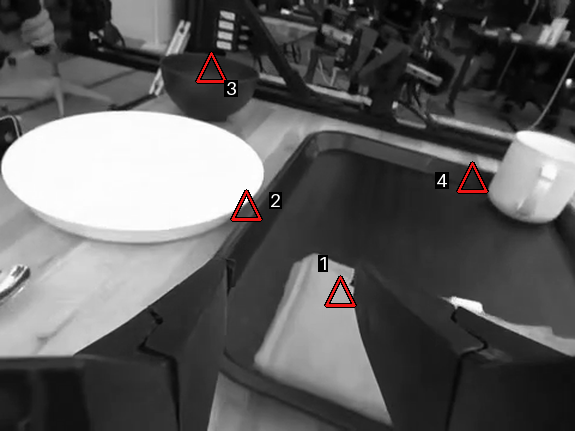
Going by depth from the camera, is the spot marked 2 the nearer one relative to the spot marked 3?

Yes

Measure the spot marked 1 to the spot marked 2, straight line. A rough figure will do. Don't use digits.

Fifteen centimetres

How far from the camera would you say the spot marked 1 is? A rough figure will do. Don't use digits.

Thirty-three centimetres

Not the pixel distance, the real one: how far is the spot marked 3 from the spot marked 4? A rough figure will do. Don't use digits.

Forty-three centimetres

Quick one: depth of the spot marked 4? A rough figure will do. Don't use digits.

Fifty-seven centimetres

